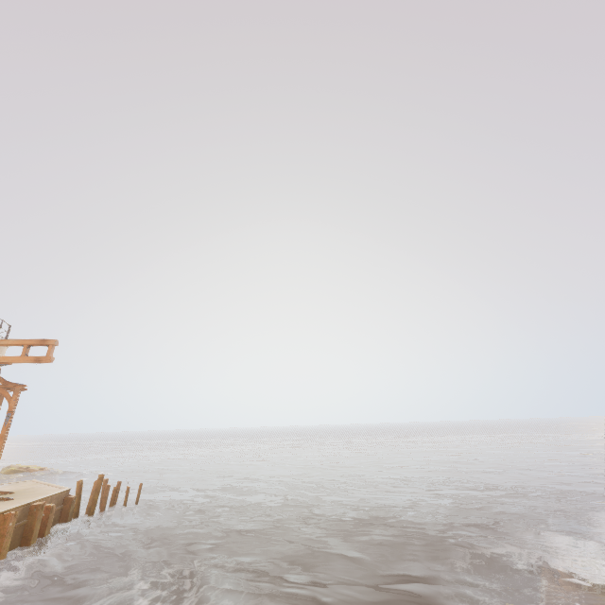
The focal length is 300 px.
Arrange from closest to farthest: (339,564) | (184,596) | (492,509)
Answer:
1. (184,596)
2. (339,564)
3. (492,509)

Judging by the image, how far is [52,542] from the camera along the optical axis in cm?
1455

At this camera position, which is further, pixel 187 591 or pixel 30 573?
pixel 30 573

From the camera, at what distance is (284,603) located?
31.0 feet

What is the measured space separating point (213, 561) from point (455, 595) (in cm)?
922

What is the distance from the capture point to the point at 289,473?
3497 centimetres

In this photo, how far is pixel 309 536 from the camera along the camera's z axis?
49.3 feet

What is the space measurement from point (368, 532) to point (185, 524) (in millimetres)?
10447

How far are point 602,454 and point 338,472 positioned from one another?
33981 mm

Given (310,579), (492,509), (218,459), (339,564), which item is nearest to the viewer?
(310,579)

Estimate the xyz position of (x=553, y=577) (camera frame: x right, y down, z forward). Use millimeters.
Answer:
(8271, 9050, 9969)

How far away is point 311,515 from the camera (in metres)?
18.4

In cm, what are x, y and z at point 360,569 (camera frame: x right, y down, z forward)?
(221, 1013, 1148)

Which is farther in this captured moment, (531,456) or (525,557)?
(531,456)

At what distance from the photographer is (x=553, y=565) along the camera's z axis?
10.8 metres

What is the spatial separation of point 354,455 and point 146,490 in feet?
114

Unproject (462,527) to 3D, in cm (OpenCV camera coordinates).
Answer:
(828, 1161, 1564)

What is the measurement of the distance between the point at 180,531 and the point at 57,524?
583 cm

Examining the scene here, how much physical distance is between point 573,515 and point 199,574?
19.8 m

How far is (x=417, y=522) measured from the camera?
16594 millimetres

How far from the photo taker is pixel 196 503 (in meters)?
22.4

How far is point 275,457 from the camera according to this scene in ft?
175

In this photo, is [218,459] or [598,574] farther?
[218,459]
